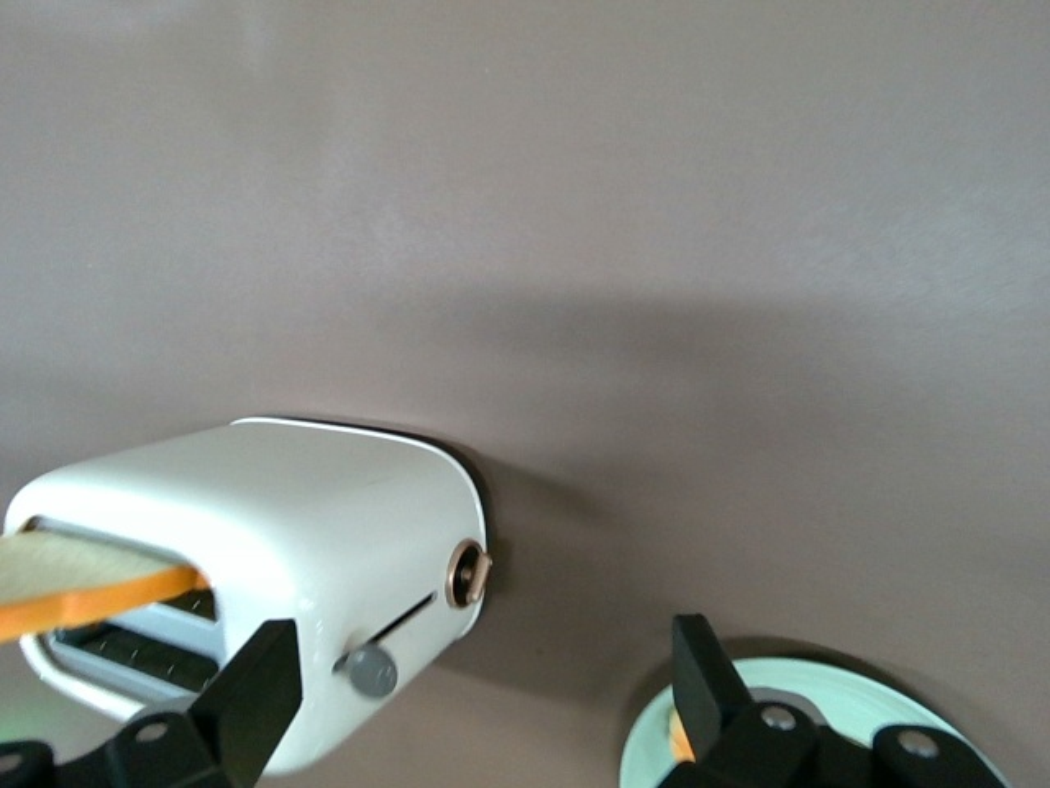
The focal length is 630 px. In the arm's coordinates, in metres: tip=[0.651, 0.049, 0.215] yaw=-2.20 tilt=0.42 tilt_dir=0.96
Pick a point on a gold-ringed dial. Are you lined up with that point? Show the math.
Gold-ringed dial: at (471, 575)
Spot straight below the gripper: (675, 439)
Offset right in the picture ≈ -0.108 m
Offset up in the picture ≈ -0.079 m
Picture right, in the arm's axes = (cos(yaw), sin(yaw)) = (cos(-2.20), sin(-2.20)) = (-0.589, -0.808)
Picture up, in the arm's axes = (-sin(yaw), cos(yaw)) = (0.808, -0.589)
Move = offset right × picture right + offset up × picture up = -0.108 × (-0.589, -0.808) + (-0.079) × (0.808, -0.589) = (0.000, 0.134) m
New position = tip + move = (0.651, 0.049) + (0.000, 0.134) = (0.651, 0.183) m
Length of the move = √(0.000² + 0.134²) = 0.134 m
Lined up (within 0.02 m)? 0.134 ≥ 0.02, so no
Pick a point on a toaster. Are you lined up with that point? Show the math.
Toaster: at (279, 526)
Spot straight below the gripper: (675, 439)
Offset right in the picture ≈ -0.145 m
Offset up in the picture ≈ -0.019 m
Picture right, in the arm's axes = (cos(yaw), sin(yaw)) = (cos(-2.20), sin(-2.20)) = (-0.589, -0.808)
Picture up, in the arm's axes = (-sin(yaw), cos(yaw)) = (0.808, -0.589)
Move = offset right × picture right + offset up × picture up = -0.145 × (-0.589, -0.808) + (-0.019) × (0.808, -0.589) = (0.070, 0.128) m
New position = tip + move = (0.651, 0.049) + (0.070, 0.128) = (0.721, 0.177) m
Length of the move = √(0.070² + 0.128²) = 0.146 m
Lined up (within 0.02 m)? 0.146 ≥ 0.02, so no
